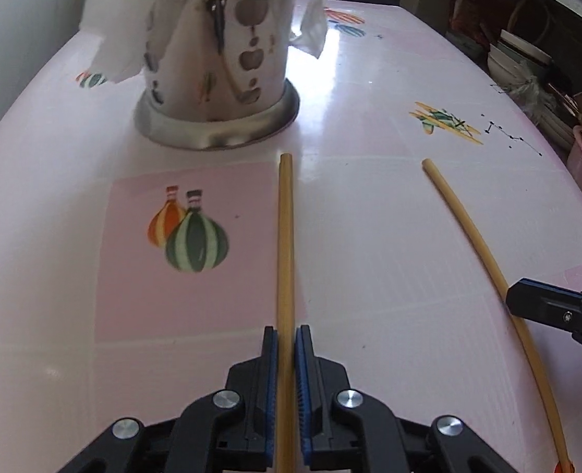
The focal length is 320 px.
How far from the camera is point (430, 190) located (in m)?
0.192

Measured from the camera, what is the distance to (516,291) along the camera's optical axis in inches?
5.51

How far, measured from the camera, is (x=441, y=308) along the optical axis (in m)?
0.146

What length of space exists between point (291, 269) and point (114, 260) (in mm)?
86

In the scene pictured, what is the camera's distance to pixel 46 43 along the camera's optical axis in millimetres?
500

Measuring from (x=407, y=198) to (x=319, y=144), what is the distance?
0.213 ft

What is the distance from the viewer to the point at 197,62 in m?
0.149

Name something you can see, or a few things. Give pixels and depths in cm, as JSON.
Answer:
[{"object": "pink table", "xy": [35, 306], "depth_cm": 11.8}]

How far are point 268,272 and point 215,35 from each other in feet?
0.402

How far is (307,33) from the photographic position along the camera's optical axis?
0.518ft

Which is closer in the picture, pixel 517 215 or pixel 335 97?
pixel 517 215

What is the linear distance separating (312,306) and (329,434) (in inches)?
2.90

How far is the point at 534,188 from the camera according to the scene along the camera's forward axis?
21.9cm

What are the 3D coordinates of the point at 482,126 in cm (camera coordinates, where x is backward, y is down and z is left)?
(-25.6, -10.9, -18.3)

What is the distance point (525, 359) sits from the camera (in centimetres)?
13.3

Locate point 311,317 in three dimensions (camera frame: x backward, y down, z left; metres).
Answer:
(-0.136, 0.035, -0.009)

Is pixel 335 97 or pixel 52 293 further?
pixel 335 97

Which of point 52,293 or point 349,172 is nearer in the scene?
point 52,293
